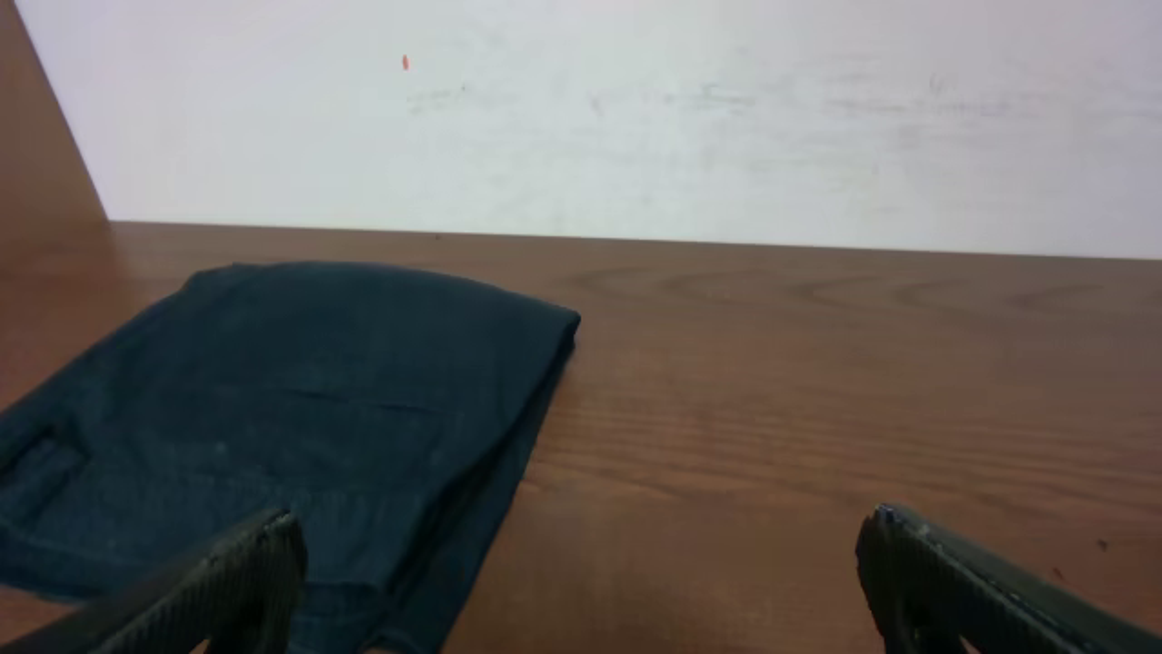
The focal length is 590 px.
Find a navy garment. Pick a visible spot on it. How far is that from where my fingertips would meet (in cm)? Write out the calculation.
Where the fingertips would meet: pixel (581, 537), depth: about 9.5 cm
Navy garment: pixel (324, 389), depth: about 31.7 cm
Forward = object depth - fingertip depth = 31.7 - 9.5 = 22.2 cm
Right of the fingertips: about -14.1 cm
Down from the fingertips: about -0.1 cm
Distance = sqrt(forward^2 + right^2 + down^2) = sqrt(22.2^2 + (-14.1)^2 + (-0.1)^2) = 26.3 cm
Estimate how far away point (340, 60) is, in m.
0.526
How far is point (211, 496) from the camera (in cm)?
26.4
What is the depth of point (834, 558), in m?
0.284
